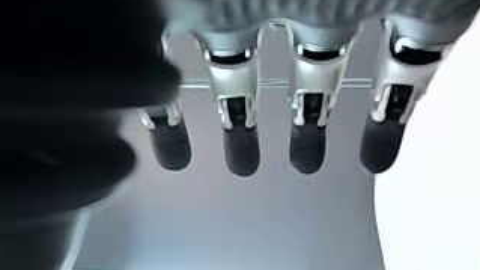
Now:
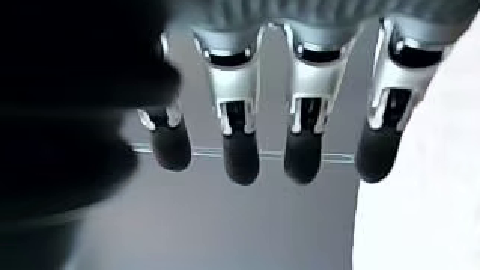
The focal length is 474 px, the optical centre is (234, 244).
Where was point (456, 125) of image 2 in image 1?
[475, 114]
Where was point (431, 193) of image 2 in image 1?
[450, 171]
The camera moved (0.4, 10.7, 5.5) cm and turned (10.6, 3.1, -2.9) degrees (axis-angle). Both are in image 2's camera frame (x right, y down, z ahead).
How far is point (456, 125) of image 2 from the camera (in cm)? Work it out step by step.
Same point in image 1: (475, 114)
Lens distortion: small
Corrected for the turn = (475, 114) rotated by (-10.6, -3.1, 2.9) degrees = (441, 218)
Shift in y = 218 − 125 = 93 px
Pixels from centre = 218 − 244 = -26 px
Depth = (focal length × move down − pixels from centre × move ahead) / shift = (474 × 10.7 − (-26) × 5.5) / 93 = (5071.8 − (-143)) / 93 = 5214.8 / 93 = 56.1 cm
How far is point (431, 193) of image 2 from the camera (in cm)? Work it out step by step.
Same point in image 1: (450, 171)
Lens distortion: small
Corrected for the turn = (450, 171) rotated by (-10.6, -3.1, 2.9) degrees = (419, 270)
Shift in y = 270 − 193 = 77 px
Pixels from centre = 270 − 244 = 26 px
Depth = (focal length × move down − pixels from centre × move ahead) / shift = (474 × 10.7 − 26 × 5.5) / 77 = (5071.8 − 143) / 77 = 4928.8 / 77 = 64.0 cm
